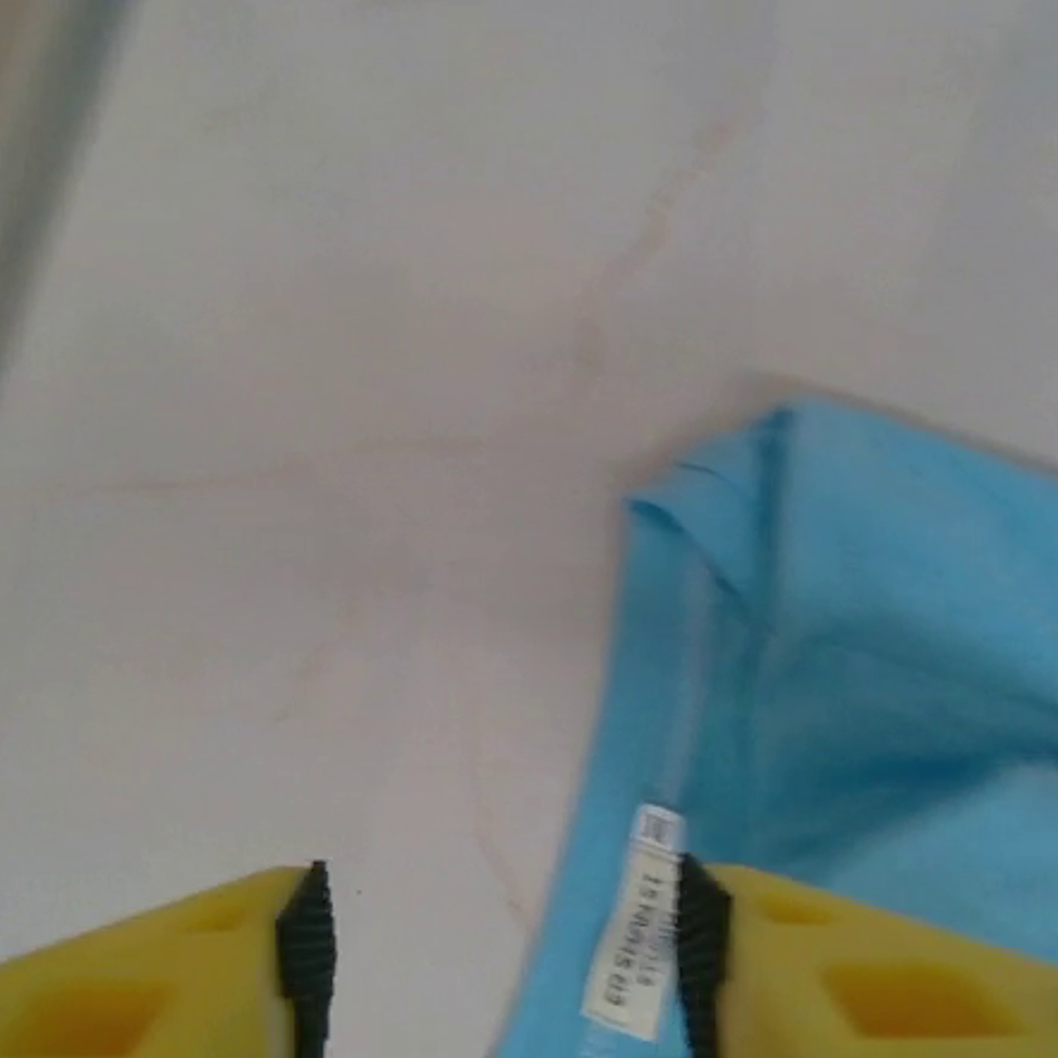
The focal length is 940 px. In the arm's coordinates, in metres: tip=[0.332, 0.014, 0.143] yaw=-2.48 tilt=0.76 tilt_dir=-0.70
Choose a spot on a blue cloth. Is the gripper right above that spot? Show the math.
Blue cloth: at (929, 678)
Going straight down, the gripper lands at: (612, 874)
Gap right in the image ≈ 0.073 m
Gap up in the image ≈ 0.040 m
Image right, in the arm's axes = (cos(yaw), sin(yaw)) = (cos(-2.48), sin(-2.48)) = (-0.789, -0.614)
Image up, in the arm's axes = (-sin(yaw), cos(yaw)) = (0.614, -0.789)
Move = gap right * image right + gap up * image up = 0.073 * (-0.789, -0.614) + 0.040 * (0.614, -0.789) = (-0.033, -0.076) m
Target = tip + move = (0.332, 0.014) + (-0.033, -0.076) = (0.299, -0.062) m
Distance to move = sqrt((-0.033)^2 + (-0.076)^2) = 0.083 m
Lined up (within 0.02 m)? 0.083 >= 0.02, so no
